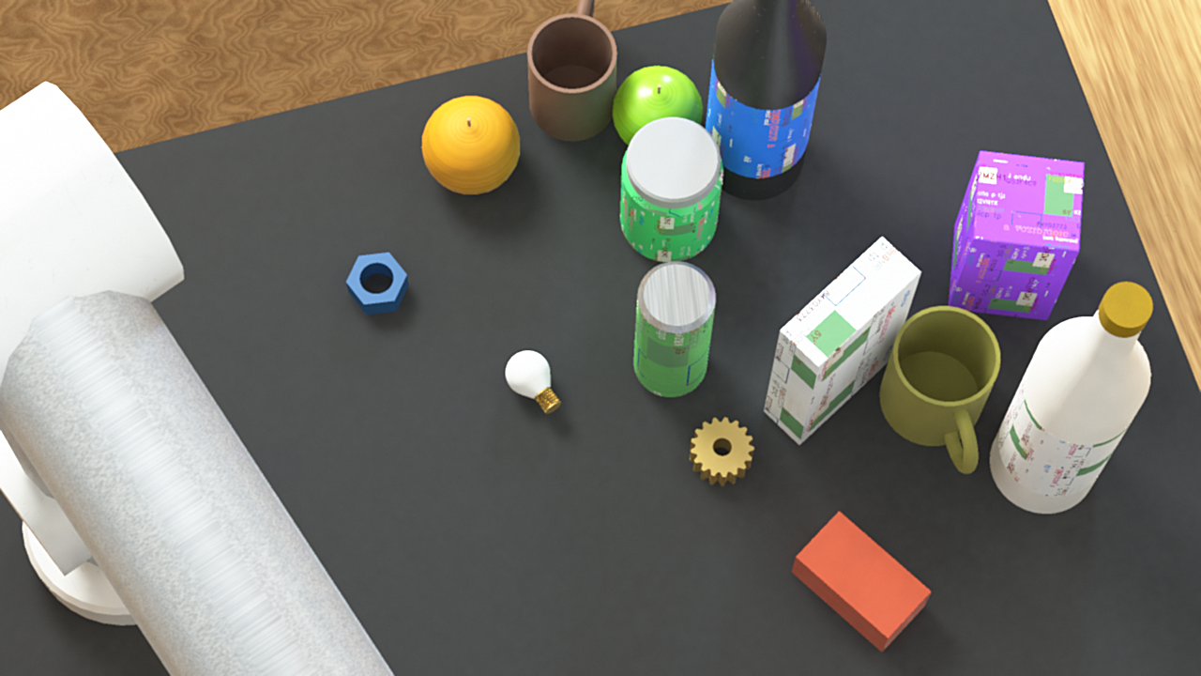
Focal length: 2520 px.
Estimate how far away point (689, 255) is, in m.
1.850
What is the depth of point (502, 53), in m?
2.622
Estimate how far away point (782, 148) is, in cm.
180.3
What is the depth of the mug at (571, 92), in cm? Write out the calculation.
Real span ≈ 9.7 cm
Endpoints: (571, 13), (571, 141)
Span in the image = 141 - 13 = 128 px
Distance = focal length * real span / span in the image = 2520 * 9.7 / 128 = 191.0 cm
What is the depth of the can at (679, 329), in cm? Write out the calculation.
Real span ≈ 5.1 cm
Endpoints: (636, 327), (710, 331)
Span in the image = sqrt((710 - 636)^2 + (331 - 327)^2) = 74 px
Distance = focal length * real span / span in the image = 2520 * 5.1 / 74 = 173.7 cm
